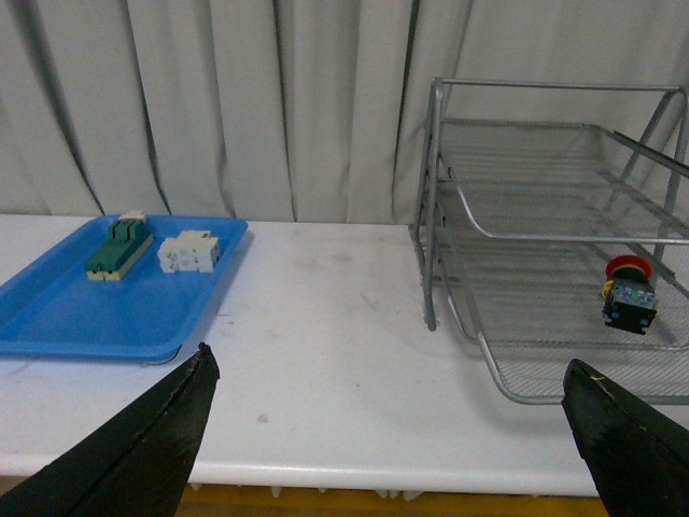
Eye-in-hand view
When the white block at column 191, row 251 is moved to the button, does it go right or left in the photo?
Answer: right
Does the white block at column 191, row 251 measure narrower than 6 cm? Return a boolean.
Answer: False
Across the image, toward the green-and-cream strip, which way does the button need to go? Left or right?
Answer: left
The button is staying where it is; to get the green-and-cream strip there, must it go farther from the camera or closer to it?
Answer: closer
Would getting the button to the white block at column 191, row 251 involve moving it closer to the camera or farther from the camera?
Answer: farther
